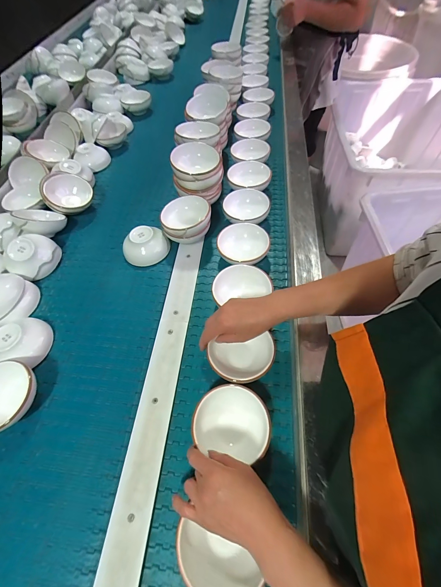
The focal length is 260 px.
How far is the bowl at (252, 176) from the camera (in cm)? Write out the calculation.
Opposite edges: (226, 174), (271, 176)
True span ~ 11.5 cm
Span in the image = sqrt((271 - 226)**2 + (176 - 174)**2) = 45 px
Depth = focal length * true span / span in the image = 260 * 11.5 / 45 = 66.4 cm
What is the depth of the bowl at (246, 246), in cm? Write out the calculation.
Opposite edges: (216, 243), (270, 243)
True span ~ 11.5 cm
Span in the image = 270 - 216 = 54 px
Depth = focal length * true span / span in the image = 260 * 11.5 / 54 = 55.4 cm
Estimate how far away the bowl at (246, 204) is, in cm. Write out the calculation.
Opposite edges: (222, 205), (270, 205)
True span ~ 11.4 cm
Span in the image = 270 - 222 = 48 px
Depth = focal length * true span / span in the image = 260 * 11.4 / 48 = 61.8 cm
